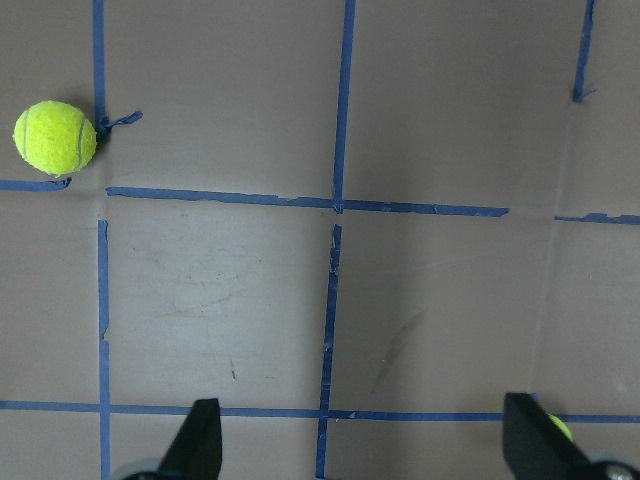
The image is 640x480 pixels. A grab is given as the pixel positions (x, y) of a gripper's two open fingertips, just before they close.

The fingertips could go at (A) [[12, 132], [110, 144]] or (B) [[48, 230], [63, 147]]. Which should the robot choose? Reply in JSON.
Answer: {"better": "A", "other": "finger_hits_object"}

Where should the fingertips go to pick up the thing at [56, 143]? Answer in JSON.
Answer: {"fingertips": [[61, 90], [62, 185]]}

